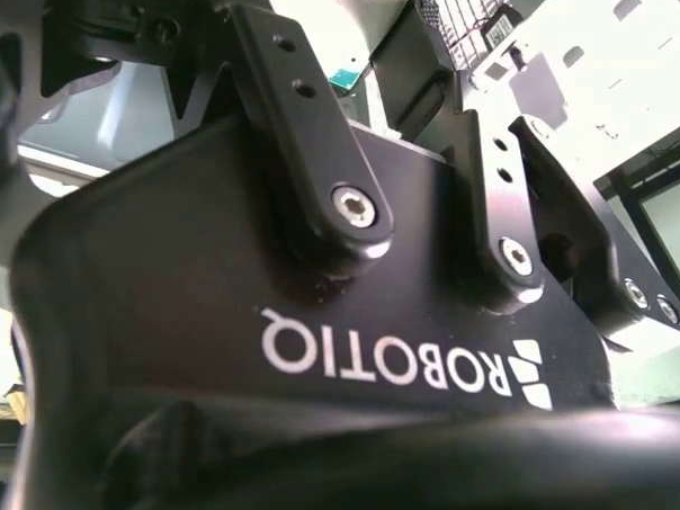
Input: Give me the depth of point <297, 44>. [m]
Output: 0.093 m
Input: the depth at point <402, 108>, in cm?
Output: 15.1 cm
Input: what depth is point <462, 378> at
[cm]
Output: 7.6 cm
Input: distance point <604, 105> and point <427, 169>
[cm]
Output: 33.4 cm
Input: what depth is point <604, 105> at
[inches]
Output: 14.0 in
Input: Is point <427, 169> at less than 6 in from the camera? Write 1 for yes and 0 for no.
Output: 1
